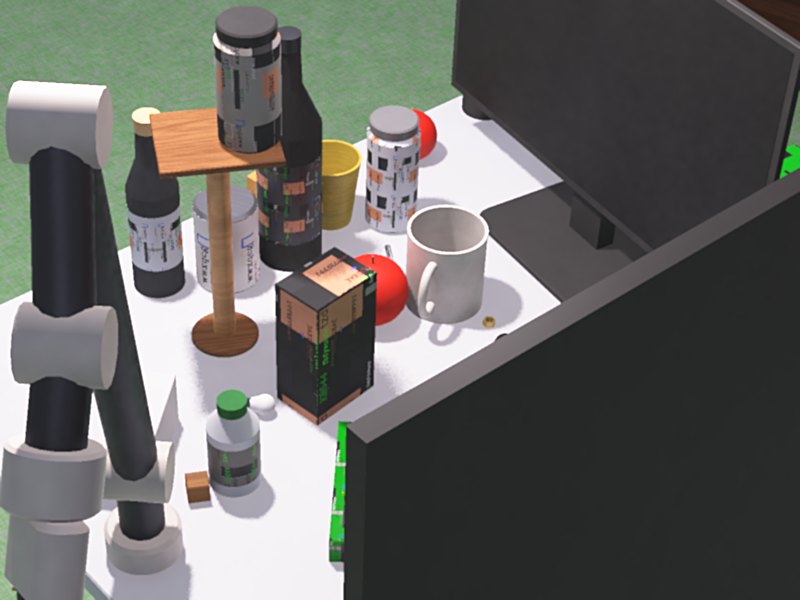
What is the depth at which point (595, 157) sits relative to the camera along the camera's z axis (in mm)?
1874

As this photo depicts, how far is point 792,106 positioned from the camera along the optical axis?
5.130 feet

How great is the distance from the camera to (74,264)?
3.621ft

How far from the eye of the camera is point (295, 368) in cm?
169.5

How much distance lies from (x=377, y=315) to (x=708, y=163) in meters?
0.398

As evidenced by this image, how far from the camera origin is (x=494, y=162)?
2.106m

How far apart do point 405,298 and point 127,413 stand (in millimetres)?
501

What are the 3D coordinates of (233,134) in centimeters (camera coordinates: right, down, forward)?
(-16.5, -16.4, 161.3)

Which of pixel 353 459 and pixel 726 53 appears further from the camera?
pixel 726 53

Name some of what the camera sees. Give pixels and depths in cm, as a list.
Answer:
- block (197,486): 161.4 cm
- cup (339,183): 192.9 cm

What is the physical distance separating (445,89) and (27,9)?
1021 mm

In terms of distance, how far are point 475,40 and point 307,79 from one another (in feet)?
5.368

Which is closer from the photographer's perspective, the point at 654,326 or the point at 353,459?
the point at 353,459

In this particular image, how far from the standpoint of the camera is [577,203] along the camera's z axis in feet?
6.421

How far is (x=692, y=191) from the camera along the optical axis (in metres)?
1.737

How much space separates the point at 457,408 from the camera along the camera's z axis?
104.7 centimetres

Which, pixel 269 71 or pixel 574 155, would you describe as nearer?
pixel 269 71

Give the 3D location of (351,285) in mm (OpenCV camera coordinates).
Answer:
(-49, -15, 1648)
